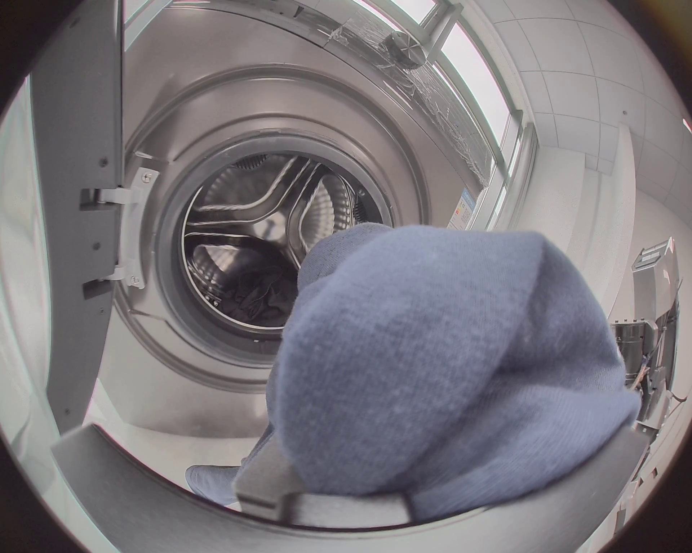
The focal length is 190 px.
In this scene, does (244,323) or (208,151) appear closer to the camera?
(208,151)

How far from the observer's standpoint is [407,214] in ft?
0.87

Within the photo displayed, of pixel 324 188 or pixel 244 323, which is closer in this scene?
pixel 244 323

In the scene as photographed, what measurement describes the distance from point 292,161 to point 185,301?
39.1 centimetres

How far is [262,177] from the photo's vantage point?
393 mm

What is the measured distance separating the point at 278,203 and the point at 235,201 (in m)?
0.11

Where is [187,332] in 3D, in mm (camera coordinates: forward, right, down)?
(192, -205, 76)

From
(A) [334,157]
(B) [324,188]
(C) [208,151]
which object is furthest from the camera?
(B) [324,188]

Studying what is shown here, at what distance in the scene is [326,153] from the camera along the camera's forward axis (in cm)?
17.8

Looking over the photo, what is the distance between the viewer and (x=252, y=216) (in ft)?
1.37

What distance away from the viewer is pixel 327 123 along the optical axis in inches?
6.60

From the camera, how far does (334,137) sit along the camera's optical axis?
0.580 feet

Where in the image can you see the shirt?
(446, 353)

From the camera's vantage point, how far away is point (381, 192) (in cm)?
22.8

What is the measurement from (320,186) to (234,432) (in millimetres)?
660

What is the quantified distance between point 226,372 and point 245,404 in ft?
0.32

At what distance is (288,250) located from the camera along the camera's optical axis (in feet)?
1.60

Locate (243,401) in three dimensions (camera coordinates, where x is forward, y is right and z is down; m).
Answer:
(0.277, -0.187, 0.236)
